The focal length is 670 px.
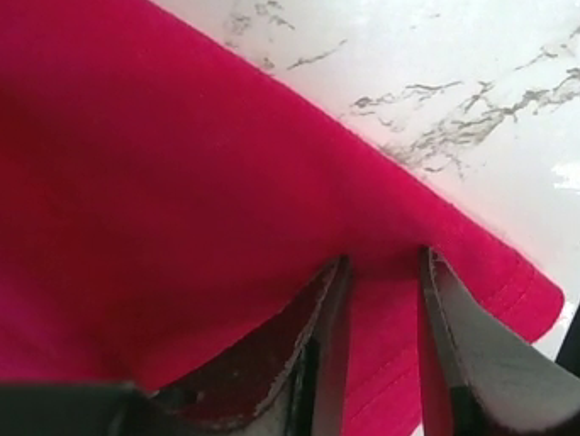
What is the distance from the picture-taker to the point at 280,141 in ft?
0.41

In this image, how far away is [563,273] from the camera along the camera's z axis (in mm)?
172

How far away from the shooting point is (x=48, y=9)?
10.4 centimetres

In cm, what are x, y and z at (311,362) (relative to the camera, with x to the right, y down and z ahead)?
(0.3, 2.1, 10.1)

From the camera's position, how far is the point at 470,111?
13.4cm

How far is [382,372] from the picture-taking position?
16.9cm

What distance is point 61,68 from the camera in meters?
0.11

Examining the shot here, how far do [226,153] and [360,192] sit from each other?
0.03m

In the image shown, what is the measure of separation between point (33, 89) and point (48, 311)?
45 millimetres

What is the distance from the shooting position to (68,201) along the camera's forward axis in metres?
0.12

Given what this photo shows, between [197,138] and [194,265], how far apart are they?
0.093 feet

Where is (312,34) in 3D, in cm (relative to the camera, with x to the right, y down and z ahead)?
(0.4, -3.3, 11.8)

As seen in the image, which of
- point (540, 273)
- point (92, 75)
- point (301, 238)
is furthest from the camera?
point (540, 273)

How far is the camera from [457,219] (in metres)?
0.15

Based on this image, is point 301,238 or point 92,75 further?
point 301,238

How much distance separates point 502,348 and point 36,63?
0.08m

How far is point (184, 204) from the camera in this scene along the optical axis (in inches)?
5.06

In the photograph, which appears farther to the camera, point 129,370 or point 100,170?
point 129,370

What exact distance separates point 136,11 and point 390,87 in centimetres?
4.8

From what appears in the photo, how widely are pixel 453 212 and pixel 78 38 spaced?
84 millimetres

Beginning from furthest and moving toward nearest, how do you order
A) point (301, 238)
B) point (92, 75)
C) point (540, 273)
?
point (540, 273) → point (301, 238) → point (92, 75)

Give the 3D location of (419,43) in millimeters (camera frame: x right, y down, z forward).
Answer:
(24, -33, 123)

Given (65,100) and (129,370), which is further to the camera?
(129,370)
